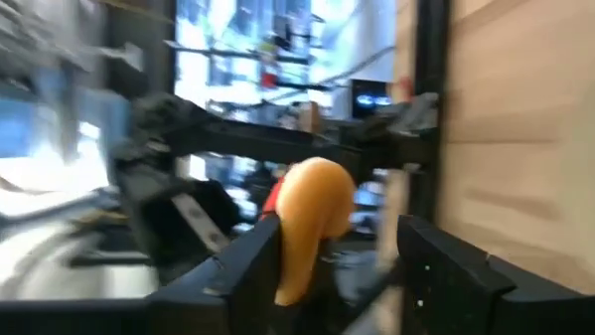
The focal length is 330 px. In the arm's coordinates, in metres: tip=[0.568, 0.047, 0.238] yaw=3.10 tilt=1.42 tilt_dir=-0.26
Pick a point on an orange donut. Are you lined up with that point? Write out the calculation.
Orange donut: at (310, 215)
Spot straight below the gripper: (347, 231)
Error right in the picture ≈ 0.002 m
Error up in the picture ≈ 0.007 m
Picture right, in the arm's axes = (cos(yaw), sin(yaw)) = (cos(3.10), sin(3.10)) = (-0.999, 0.042)
Picture up, in the arm's axes = (-sin(yaw), cos(yaw)) = (-0.042, -0.999)
Move = error right × picture right + error up × picture up = 0.002 × (-0.999, 0.042) + 0.007 × (-0.042, -0.999) = (-0.002, -0.007) m
Target = tip + move = (0.568, 0.047) + (-0.002, -0.007) = (0.566, 0.040) m
Length of the move = √((-0.002)² + (-0.007)²) = 0.007 m
Lined up (within 0.02 m)? 0.007 < 0.02, so yes
